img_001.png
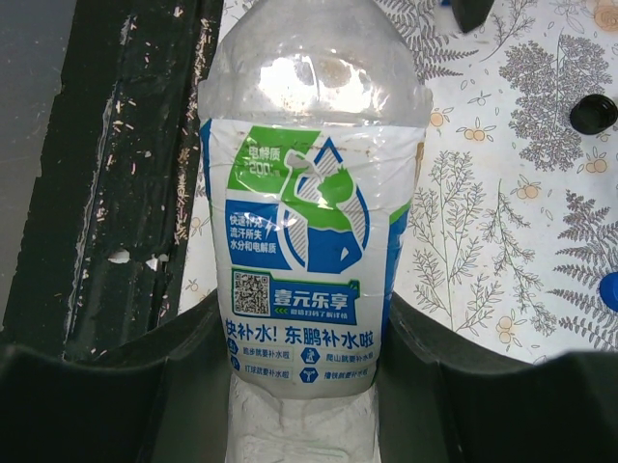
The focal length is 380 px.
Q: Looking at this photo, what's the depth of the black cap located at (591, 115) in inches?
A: 11.8
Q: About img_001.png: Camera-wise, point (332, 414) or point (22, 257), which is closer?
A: point (332, 414)
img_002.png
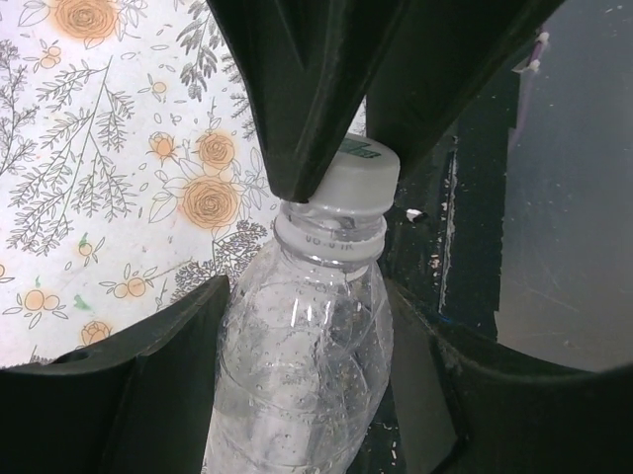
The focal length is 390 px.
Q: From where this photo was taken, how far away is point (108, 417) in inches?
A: 2.4
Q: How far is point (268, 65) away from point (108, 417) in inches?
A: 2.8
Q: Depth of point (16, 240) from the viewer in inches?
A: 9.8
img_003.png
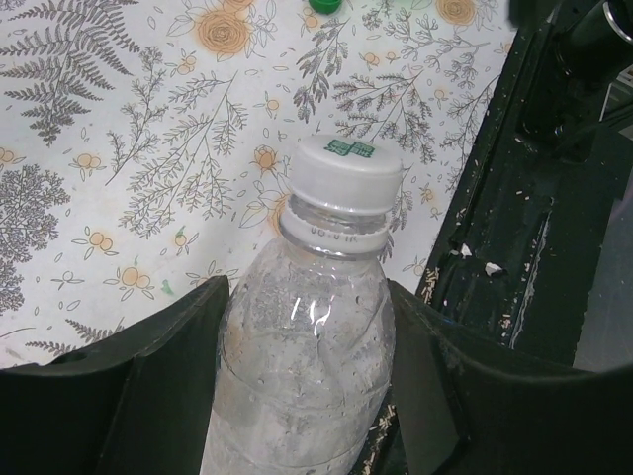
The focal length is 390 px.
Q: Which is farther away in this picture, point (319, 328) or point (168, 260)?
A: point (168, 260)
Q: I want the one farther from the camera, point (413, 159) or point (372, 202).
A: point (413, 159)
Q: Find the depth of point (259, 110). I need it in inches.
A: 12.4
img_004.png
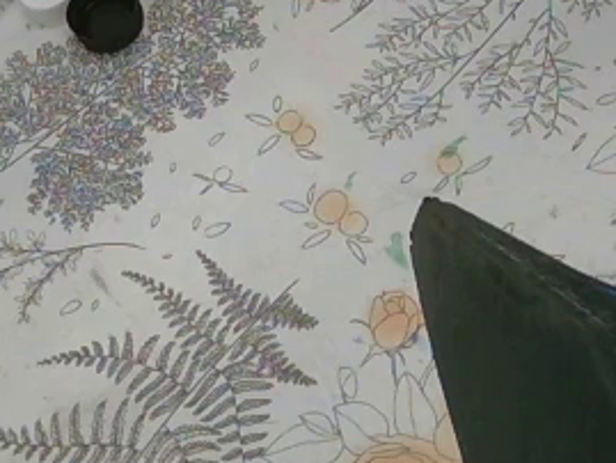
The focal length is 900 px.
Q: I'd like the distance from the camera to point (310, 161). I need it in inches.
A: 12.9
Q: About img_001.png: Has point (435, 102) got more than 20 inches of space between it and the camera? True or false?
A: false
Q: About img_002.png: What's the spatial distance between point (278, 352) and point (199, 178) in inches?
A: 8.2
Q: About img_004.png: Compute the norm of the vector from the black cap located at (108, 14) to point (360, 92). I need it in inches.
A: 4.3
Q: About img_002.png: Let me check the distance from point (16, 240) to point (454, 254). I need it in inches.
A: 12.7
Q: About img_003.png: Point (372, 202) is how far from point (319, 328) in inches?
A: 1.5
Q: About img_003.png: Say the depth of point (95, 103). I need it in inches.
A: 11.6
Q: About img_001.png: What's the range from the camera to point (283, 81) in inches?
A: 3.4
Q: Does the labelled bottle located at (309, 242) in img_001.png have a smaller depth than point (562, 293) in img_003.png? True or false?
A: true
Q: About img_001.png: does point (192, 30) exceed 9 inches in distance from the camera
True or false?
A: true
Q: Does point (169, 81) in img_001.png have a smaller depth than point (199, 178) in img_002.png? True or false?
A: false
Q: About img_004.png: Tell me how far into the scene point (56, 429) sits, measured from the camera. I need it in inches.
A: 12.1
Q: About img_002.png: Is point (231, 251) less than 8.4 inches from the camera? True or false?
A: false
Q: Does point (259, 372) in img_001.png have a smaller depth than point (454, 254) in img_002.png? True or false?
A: true
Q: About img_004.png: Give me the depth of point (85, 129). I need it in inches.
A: 13.5
